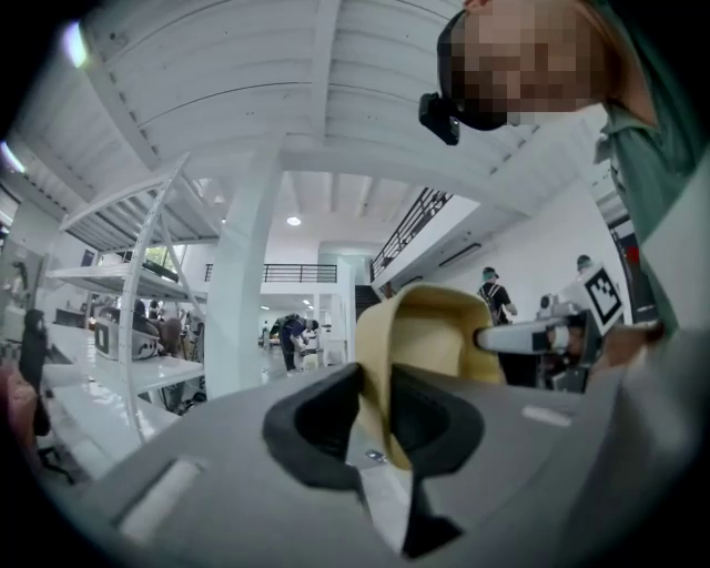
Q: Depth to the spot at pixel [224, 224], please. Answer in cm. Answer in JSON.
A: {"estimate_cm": 83.6}
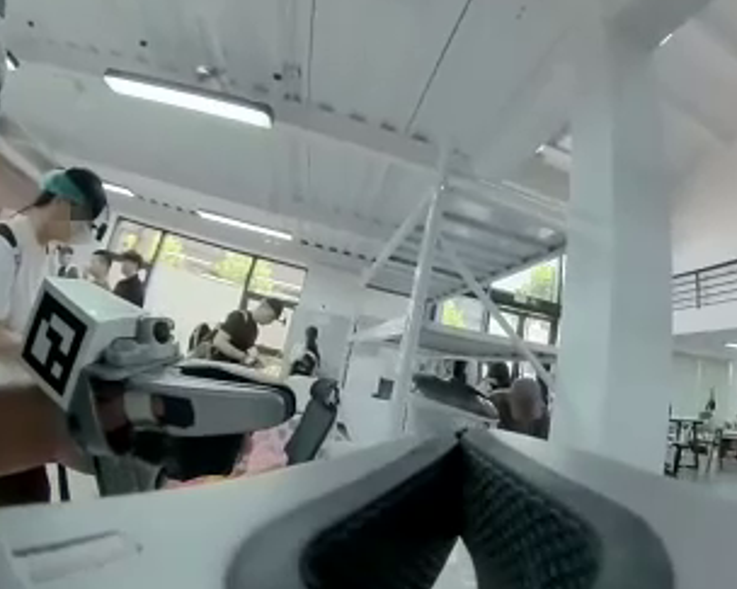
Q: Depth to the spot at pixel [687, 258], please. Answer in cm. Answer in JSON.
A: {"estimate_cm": 541.3}
